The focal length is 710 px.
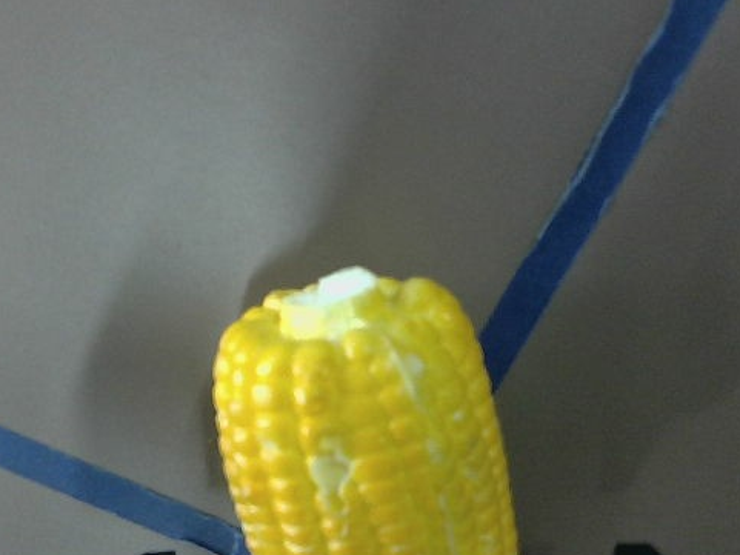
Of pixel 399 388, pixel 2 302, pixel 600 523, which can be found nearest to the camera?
pixel 399 388

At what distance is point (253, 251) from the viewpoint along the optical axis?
0.151 m

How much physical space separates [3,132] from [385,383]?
0.090m

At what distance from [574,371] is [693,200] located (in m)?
0.043

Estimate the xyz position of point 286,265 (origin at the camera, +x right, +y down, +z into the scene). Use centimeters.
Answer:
(-1.8, -0.3, 15.3)

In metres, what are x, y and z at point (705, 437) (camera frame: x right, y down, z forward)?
(0.076, 0.037, 0.165)

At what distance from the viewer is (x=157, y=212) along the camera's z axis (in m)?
0.147

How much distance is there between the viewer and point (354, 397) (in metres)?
0.118

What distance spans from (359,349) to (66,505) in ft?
0.294

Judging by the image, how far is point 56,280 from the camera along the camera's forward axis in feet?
0.484

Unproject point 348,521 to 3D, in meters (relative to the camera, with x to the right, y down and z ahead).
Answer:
(-0.004, 0.042, 0.121)

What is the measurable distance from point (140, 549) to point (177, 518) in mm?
13

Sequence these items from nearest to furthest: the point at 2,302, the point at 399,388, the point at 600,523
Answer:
the point at 399,388 → the point at 2,302 → the point at 600,523

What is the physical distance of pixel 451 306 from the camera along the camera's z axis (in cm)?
13.4

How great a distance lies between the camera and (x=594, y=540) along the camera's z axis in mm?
169

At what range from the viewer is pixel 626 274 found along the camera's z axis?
155 millimetres

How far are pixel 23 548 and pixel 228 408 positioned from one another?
77 millimetres

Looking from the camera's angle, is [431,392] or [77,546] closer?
[431,392]

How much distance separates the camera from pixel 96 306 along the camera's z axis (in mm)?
151

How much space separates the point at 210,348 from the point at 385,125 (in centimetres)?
6.1

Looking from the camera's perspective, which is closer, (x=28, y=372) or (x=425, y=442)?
(x=425, y=442)

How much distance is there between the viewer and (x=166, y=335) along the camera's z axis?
0.155 meters

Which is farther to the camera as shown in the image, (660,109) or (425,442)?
(660,109)
